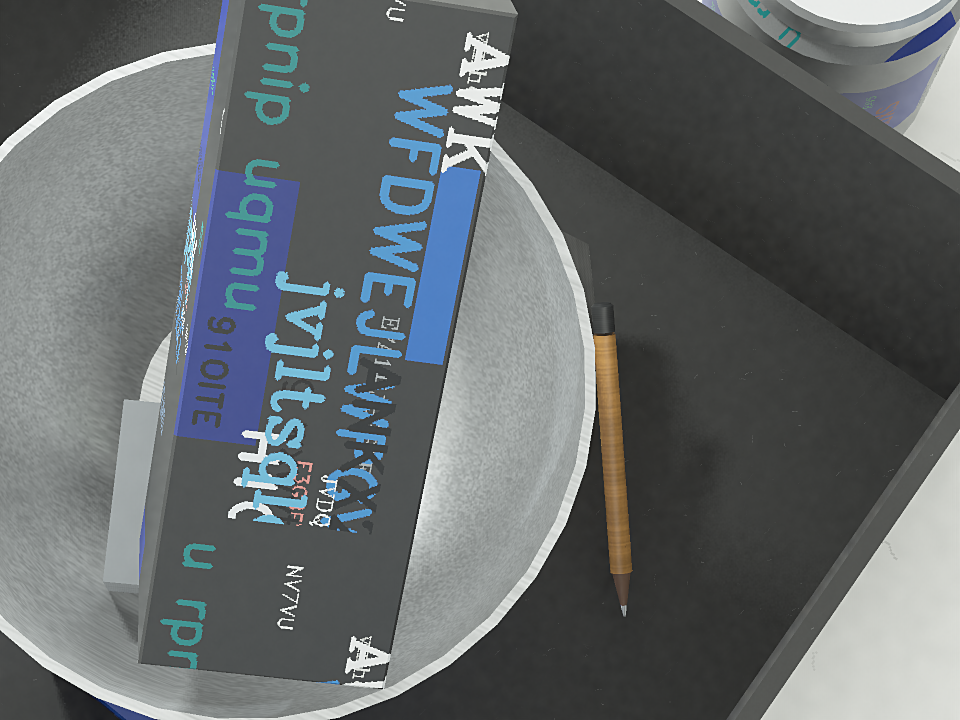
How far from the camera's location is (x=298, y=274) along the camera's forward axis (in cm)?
62.1

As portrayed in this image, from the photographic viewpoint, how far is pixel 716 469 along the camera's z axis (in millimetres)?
859

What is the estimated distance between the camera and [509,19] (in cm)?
60.2

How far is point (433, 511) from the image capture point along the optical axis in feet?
2.50

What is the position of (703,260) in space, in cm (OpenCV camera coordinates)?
(7.9, -3.5, 87.8)

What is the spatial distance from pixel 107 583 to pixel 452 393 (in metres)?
0.12

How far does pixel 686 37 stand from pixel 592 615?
8.42 inches

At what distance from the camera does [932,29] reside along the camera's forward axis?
2.578ft

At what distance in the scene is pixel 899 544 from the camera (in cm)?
85.5

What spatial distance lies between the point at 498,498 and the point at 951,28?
21.1cm

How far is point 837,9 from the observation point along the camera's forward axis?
76.9cm

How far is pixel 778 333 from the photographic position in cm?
87.1

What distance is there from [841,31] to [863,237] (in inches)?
2.58

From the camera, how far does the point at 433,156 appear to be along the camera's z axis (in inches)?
24.14

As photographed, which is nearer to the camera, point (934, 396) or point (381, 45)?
point (381, 45)

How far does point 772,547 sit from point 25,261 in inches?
10.88

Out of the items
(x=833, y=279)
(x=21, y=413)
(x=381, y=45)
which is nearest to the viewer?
(x=381, y=45)

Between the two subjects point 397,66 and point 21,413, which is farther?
point 21,413

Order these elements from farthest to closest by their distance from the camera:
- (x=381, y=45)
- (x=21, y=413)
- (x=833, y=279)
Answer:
(x=833, y=279) → (x=21, y=413) → (x=381, y=45)

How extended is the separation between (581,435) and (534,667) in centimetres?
16.4

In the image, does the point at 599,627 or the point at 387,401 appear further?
the point at 599,627

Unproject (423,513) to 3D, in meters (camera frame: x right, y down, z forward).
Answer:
(-0.017, 0.047, 0.765)

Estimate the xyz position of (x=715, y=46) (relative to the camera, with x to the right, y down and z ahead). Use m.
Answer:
(0.069, -0.092, 0.729)
